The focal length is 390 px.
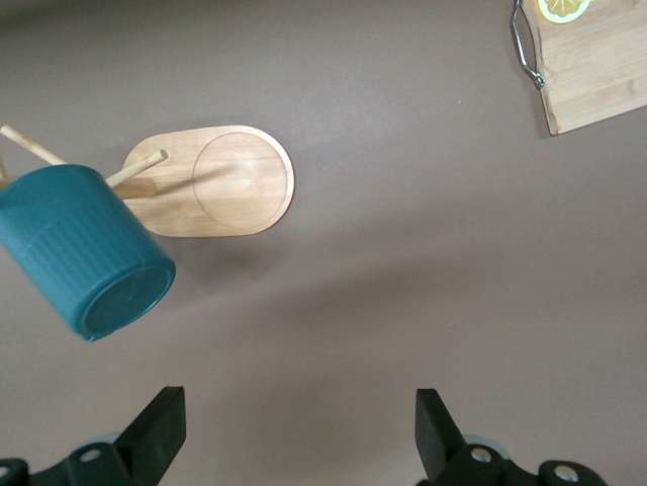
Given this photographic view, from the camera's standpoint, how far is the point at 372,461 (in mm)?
566

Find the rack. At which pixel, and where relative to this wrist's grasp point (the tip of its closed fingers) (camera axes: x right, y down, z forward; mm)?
(212, 182), offset (-132, -143, 325)

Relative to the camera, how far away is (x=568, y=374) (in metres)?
0.545

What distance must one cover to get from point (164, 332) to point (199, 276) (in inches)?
3.70

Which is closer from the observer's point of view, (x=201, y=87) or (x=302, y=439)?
(x=201, y=87)

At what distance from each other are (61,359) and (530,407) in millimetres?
661

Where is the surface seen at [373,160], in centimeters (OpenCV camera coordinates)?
(5.9, -10.9, 49.3)

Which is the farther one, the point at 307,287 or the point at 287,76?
the point at 307,287

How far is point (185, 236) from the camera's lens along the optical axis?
501 mm

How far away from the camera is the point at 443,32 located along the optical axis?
46.8cm

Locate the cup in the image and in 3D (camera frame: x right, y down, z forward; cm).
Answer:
(83, 253), at (-15.1, 0.4, 24.1)

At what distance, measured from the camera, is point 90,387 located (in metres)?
0.543

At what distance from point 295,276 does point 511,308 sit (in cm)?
29.4

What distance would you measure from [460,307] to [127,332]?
17.79 inches

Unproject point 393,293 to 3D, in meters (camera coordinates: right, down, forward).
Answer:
(0.089, 0.061, 0.523)

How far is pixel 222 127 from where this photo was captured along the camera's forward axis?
18.78 inches

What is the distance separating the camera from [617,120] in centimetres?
48.6

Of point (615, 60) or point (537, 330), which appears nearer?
point (615, 60)

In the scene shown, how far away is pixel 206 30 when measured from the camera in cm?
46.6
